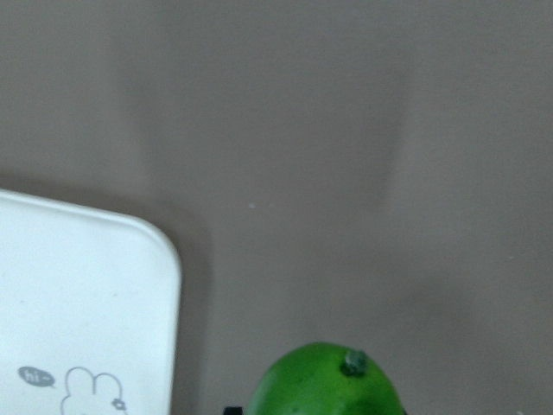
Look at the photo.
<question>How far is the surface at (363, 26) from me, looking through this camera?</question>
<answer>193 mm</answer>
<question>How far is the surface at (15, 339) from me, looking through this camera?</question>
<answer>279 mm</answer>
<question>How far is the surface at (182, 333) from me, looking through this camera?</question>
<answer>258 mm</answer>
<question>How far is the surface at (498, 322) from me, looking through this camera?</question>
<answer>224 mm</answer>
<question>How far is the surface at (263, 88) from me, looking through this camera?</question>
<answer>209 mm</answer>
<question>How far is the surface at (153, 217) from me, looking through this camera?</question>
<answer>239 mm</answer>
